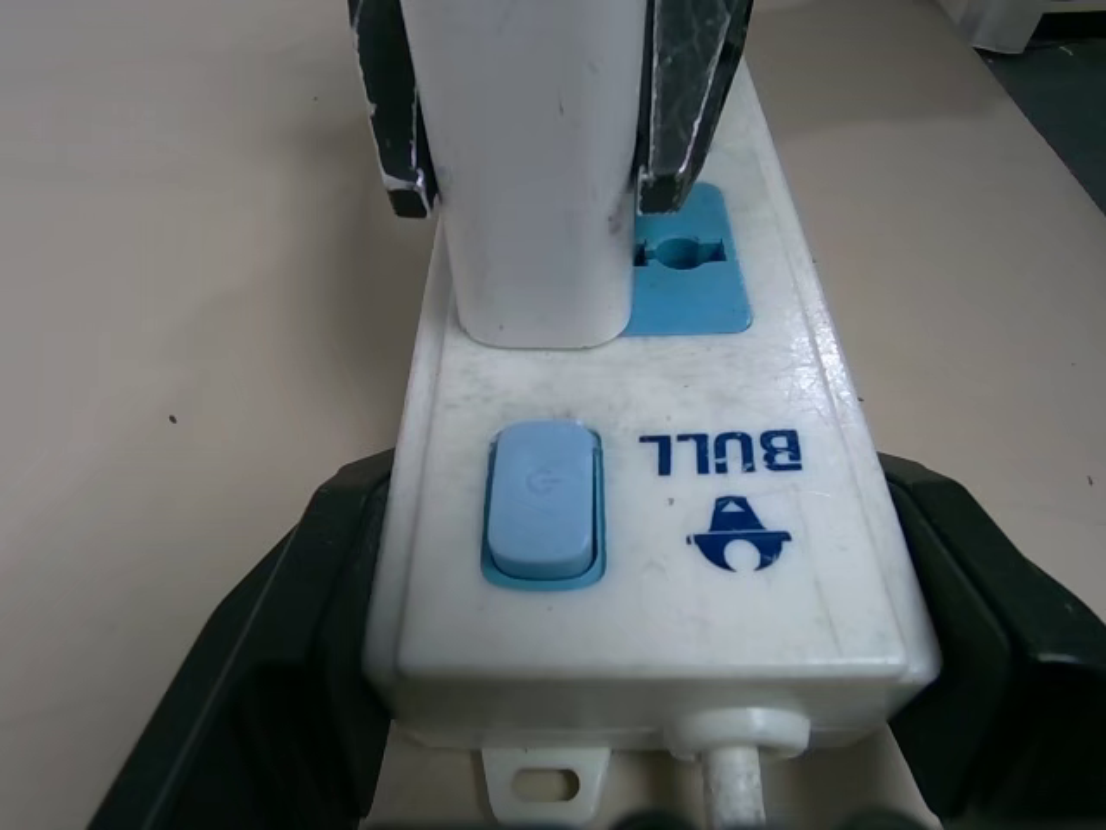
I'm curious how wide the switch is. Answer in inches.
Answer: 0.5 inches
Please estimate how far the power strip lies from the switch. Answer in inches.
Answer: 0.4 inches
